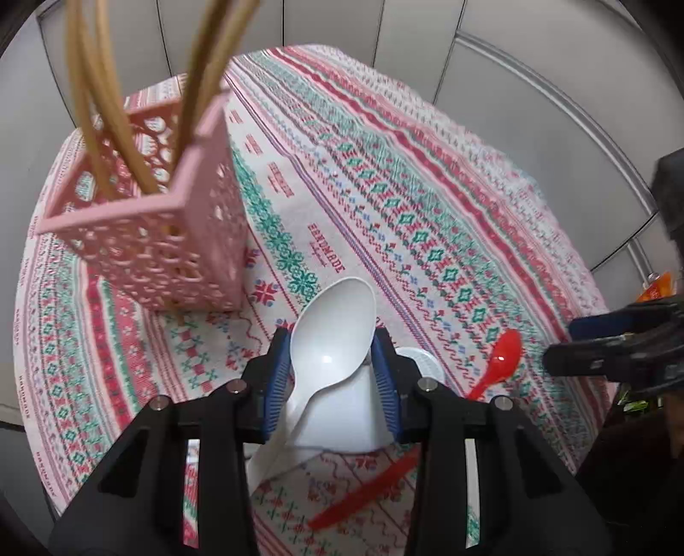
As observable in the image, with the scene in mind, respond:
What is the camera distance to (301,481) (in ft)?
0.329

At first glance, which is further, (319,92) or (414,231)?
(319,92)

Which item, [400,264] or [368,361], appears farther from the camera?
[400,264]

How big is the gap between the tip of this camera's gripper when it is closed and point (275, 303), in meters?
0.037

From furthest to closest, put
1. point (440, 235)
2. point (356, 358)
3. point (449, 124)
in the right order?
point (449, 124), point (440, 235), point (356, 358)

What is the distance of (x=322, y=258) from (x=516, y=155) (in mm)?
766

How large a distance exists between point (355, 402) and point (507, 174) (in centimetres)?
27.0

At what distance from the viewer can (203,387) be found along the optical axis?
117mm

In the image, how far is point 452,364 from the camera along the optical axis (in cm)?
13.6

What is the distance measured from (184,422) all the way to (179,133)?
0.087 meters

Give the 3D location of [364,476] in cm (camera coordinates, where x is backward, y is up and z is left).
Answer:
(-10.4, -10.5, -1.7)

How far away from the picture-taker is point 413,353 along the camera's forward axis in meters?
0.129

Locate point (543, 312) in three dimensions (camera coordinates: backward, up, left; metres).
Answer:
(-0.156, -0.032, -0.167)

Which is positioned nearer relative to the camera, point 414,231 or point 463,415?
point 463,415

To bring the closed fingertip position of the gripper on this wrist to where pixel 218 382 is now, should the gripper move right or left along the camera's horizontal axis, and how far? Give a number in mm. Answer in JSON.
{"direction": "left", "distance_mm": 59}

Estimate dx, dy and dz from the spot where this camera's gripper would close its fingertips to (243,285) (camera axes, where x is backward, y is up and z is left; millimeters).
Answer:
(-15, 27, 50)

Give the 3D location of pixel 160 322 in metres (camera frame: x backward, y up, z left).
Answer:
(-0.129, -0.030, 0.100)

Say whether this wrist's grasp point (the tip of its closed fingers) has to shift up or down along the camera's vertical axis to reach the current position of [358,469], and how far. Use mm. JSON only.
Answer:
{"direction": "down", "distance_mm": 66}

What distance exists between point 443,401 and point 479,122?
0.871 m

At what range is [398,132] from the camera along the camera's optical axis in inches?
9.09

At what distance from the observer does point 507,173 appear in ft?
0.742

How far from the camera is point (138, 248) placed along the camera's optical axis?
0.074 m

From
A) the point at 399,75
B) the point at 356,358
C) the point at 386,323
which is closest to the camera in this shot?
the point at 356,358

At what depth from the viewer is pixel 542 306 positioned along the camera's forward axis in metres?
0.158

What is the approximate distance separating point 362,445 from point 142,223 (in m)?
0.129

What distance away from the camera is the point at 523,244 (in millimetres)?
183
